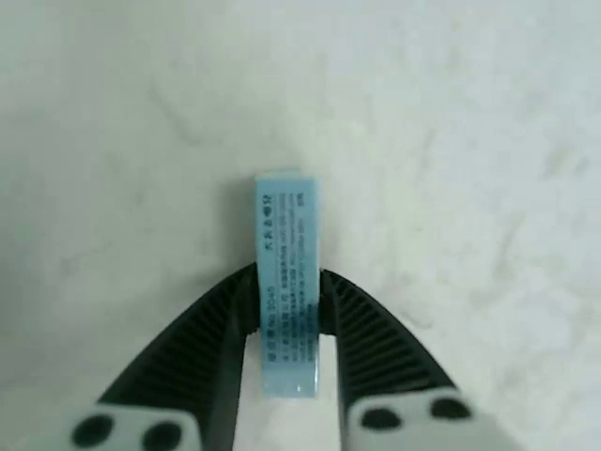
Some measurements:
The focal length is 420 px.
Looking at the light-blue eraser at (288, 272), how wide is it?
1.7cm
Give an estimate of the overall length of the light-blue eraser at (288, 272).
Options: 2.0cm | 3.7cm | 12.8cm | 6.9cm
6.9cm
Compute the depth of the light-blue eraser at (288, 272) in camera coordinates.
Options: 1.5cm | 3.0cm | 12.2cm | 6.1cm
12.2cm
